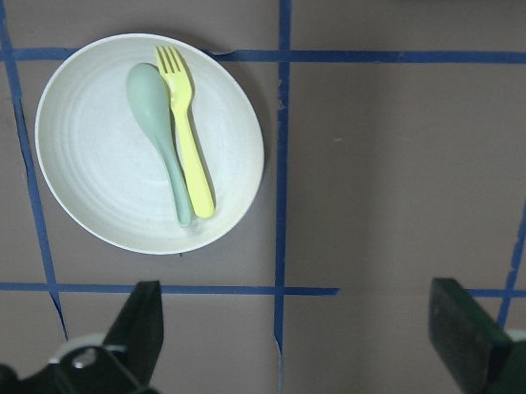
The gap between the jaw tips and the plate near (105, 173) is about 311 millimetres.
